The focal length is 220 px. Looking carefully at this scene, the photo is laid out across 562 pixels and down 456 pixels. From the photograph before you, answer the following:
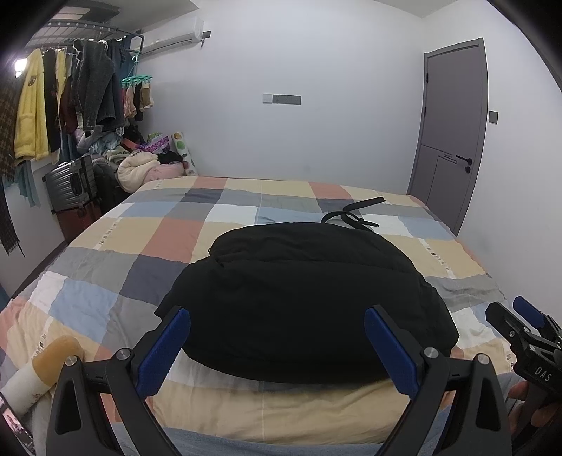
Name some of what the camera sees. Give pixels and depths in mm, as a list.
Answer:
- black padded jacket (309, 302): 286 mm
- checked bedspread (116, 253): 566 mm
- black strap (366, 204): 953 mm

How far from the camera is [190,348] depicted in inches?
10.20

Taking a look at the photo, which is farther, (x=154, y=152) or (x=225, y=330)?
(x=154, y=152)

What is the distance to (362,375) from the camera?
263mm

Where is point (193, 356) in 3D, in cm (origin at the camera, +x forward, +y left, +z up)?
(26.1, 12.1, -15.9)

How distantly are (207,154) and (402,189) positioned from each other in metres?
2.039

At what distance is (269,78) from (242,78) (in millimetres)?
250

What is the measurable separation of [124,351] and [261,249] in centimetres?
33.4

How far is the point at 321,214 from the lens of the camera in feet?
2.818

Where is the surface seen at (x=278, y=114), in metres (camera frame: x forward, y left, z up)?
(1.701, 0.001, 1.168)

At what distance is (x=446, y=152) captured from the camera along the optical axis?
1.245 metres

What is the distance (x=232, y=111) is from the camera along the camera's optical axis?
5.562 ft

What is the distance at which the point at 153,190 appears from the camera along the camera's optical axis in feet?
3.407

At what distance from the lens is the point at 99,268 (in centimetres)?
49.4

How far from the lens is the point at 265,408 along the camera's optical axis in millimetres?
265

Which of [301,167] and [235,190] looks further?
[301,167]

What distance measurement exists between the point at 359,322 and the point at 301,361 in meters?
0.097
